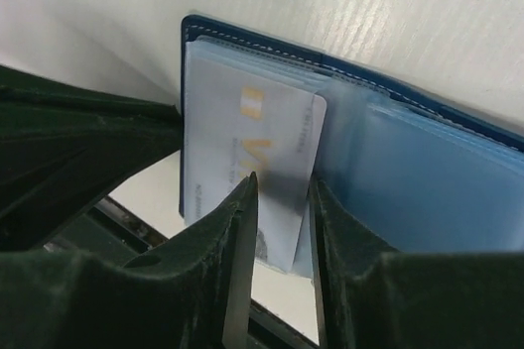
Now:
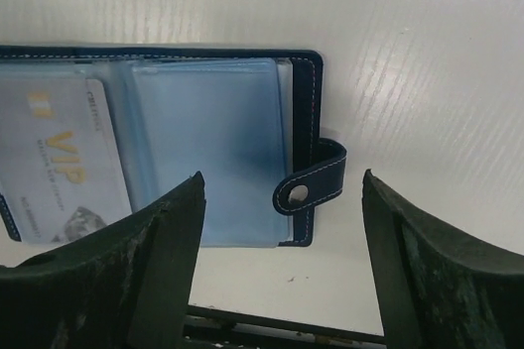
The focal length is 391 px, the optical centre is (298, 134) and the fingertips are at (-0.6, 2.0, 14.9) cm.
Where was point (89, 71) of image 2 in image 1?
[321, 86]
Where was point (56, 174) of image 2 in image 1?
[237, 176]
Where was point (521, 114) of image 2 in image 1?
out of view
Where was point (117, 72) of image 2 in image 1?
[351, 98]
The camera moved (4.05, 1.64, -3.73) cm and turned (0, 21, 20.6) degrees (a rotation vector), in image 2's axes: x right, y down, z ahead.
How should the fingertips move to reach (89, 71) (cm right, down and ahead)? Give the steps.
Match in image 1: (321, 86)
Lens distortion: small
Corrected for the turn = (321, 86) rotated by (0, -21, -20.6) degrees = (157, 105)
Parallax in x = 157 - 89 = 68 px
Pixels from centre = 157 - 298 = -141 px
Depth = (focal length * move right - pixels from centre * move ahead) / parallax = (391 * 4.05 - (-141) * (-3.73)) / 68 = (1583.55 - 525.93) / 68 = 1057.62 / 68 = 15.6 cm
Right of the camera = (x - centre x) * depth / focal length = (89 - 298) * 15.6 / 391 = -8.3 cm
Down from the camera = (y - centre y) * depth / focal length = (71 - 134) * 15.6 / 391 = -2.5 cm
Offset = (right, down, depth) - fingertips = (-8.3, -2.5, 15.6) - (-0.6, 2.0, 14.9) = (-7.7, -4.5, 0.7) cm
Would closing now pinch that exact spot? no
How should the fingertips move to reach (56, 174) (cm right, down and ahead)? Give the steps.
Match in image 1: (237, 176)
Lens distortion: small
Corrected for the turn = (237, 176) rotated by (0, -21, -20.6) degrees = (100, 230)
Parallax in y = 230 - 174 = 56 px
Pixels from centre = 230 - 134 = 96 px
Depth = (focal length * move down - pixels from centre * move ahead) / parallax = (391 * 1.64 - 96 * (-3.73)) / 56 = (641.24 - (-358.08)) / 56 = 999.32 / 56 = 17.8 cm
Right of the camera: about -11.2 cm
Down from the camera: about 1.8 cm
Offset = (right, down, depth) - fingertips = (-11.2, 1.8, 17.8) - (-0.6, 2.0, 14.9) = (-10.6, -0.2, 2.9) cm
Would closing now pinch that exact spot? no
